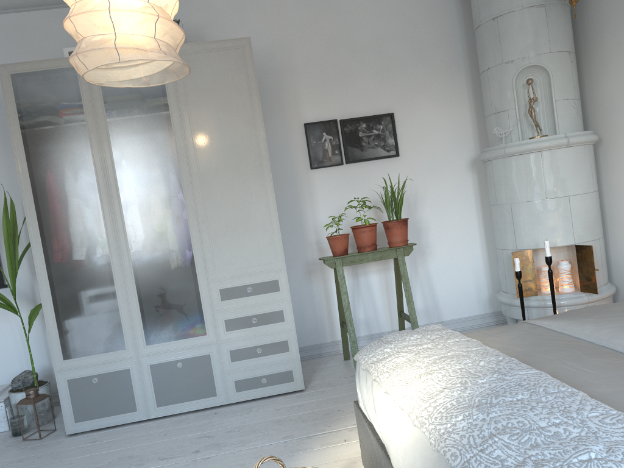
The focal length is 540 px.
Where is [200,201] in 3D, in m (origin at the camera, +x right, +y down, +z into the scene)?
(-0.66, -0.25, 3.22)

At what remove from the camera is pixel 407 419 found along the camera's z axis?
58.2 inches

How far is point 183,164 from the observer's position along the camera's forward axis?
10.5 feet

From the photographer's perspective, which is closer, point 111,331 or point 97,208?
point 111,331

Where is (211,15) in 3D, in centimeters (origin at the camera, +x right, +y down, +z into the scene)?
(-73, -165, 389)

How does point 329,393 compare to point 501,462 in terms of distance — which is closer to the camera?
point 501,462

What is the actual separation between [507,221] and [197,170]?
6.86 feet

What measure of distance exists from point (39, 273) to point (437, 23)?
3287 mm

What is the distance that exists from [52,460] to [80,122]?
4.04 m

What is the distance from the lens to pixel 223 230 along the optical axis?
3.25 m

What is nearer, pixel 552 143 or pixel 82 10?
pixel 82 10

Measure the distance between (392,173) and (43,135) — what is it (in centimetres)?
412

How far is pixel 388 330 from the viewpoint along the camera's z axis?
4178 mm

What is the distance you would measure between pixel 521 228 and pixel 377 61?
1.63m

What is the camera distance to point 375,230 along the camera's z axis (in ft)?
11.8

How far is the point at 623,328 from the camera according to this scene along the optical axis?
172 cm

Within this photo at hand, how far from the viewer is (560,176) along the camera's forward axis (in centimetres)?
347

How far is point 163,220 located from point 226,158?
2518mm

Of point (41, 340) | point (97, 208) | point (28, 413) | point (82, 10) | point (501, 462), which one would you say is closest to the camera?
point (501, 462)

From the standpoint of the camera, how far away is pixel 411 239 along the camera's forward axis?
4165 millimetres

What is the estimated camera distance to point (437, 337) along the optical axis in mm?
1949

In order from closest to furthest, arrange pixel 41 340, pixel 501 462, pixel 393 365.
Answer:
pixel 501 462, pixel 393 365, pixel 41 340

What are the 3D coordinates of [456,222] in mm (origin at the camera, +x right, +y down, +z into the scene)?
(1127, -170, 4207)
